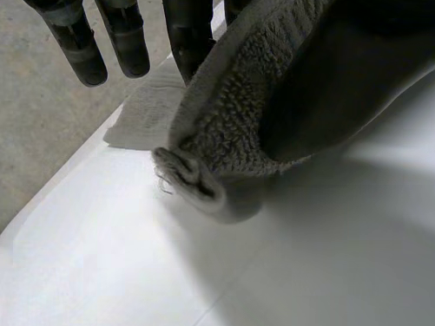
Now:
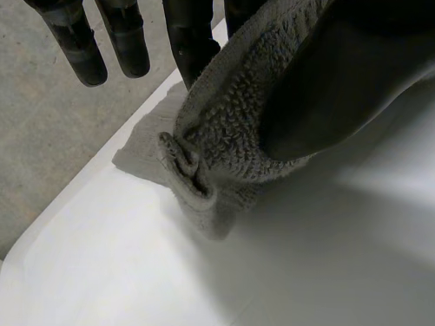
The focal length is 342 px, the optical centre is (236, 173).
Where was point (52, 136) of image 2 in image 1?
[45, 117]
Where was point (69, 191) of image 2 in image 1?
[61, 173]
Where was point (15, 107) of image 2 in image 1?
[6, 85]
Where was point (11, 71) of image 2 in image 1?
[2, 48]
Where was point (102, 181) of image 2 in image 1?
[93, 162]
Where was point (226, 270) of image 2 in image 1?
[213, 246]
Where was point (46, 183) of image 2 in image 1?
[38, 165]
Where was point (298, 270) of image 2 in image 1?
[289, 246]
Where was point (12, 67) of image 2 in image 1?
[3, 43]
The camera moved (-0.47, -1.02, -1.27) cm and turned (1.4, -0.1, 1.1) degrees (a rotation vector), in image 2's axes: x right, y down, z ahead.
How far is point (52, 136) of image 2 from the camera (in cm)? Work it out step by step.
In image 1: (45, 117)
Lens distortion: small
Without the rotation = (45, 117) rotated by (-1.4, 0.1, -1.1) degrees = (46, 129)
Shift in y = 129 − 136 = -7 px, too small to triangulate
Estimated depth ≈ 58.5 cm
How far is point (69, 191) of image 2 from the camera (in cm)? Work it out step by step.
In image 1: (61, 173)
Lens distortion: small
Without the rotation = (61, 173) rotated by (-1.4, 0.1, -1.1) degrees = (62, 185)
Shift in x = 62 − 69 = -7 px, too small to triangulate
Estimated depth ≈ 56.6 cm
